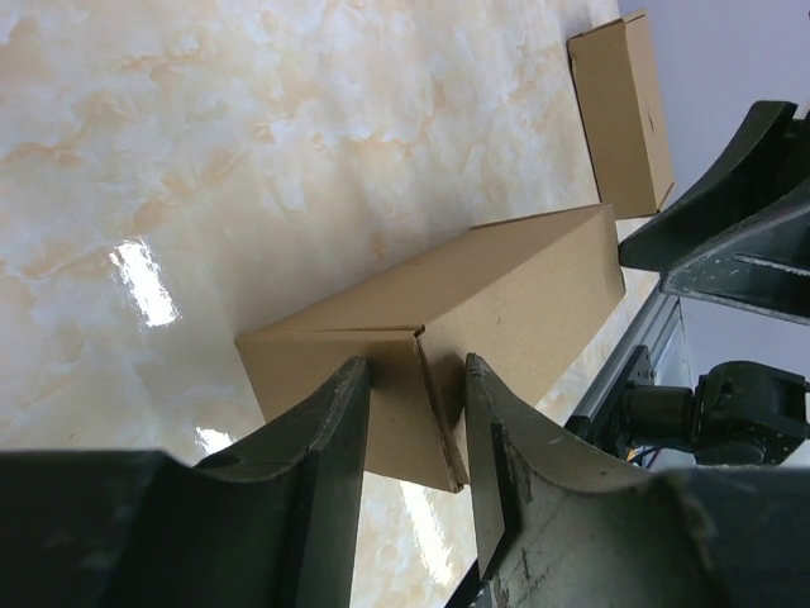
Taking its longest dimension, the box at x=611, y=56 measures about 0.18 m.
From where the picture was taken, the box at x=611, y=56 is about 0.44 m away.
